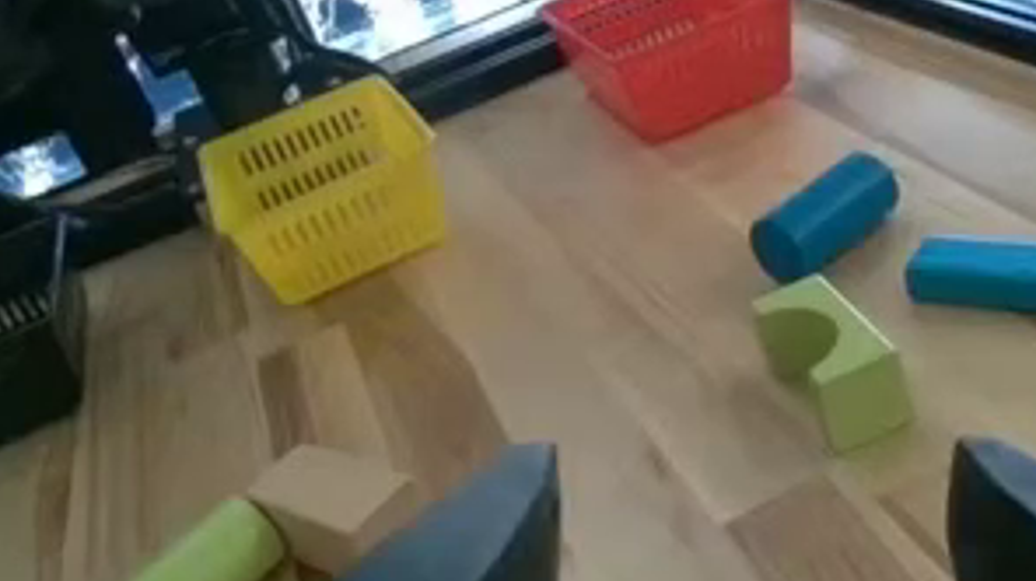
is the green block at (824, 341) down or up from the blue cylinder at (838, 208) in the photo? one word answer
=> Down.
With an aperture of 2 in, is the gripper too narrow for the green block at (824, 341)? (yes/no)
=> No.
